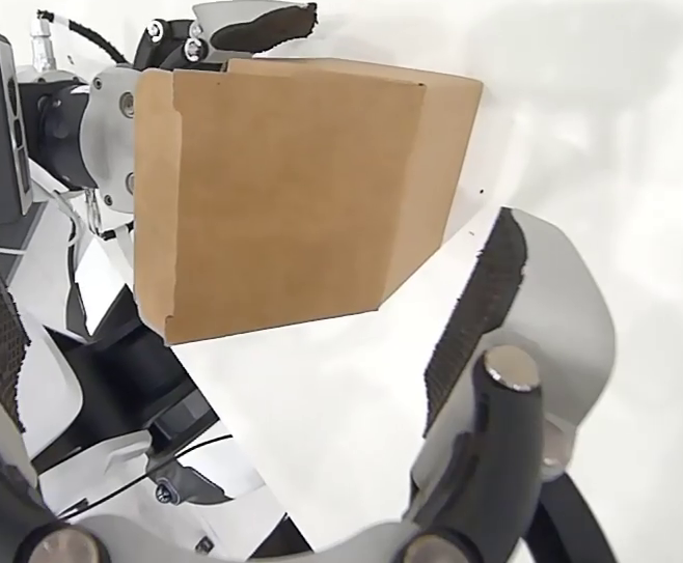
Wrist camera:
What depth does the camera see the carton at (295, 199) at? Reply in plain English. 14.5 cm, roughly.
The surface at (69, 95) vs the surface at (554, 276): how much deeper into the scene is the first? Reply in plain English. The surface at (69, 95) is farther by 13.8 cm.
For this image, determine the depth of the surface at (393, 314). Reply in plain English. Approximately 28.1 cm.
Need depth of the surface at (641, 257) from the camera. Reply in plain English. Roughly 21.8 cm.
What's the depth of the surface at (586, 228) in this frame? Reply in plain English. Roughly 22.3 cm.
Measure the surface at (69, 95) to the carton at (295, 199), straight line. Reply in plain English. approx 17.8 cm
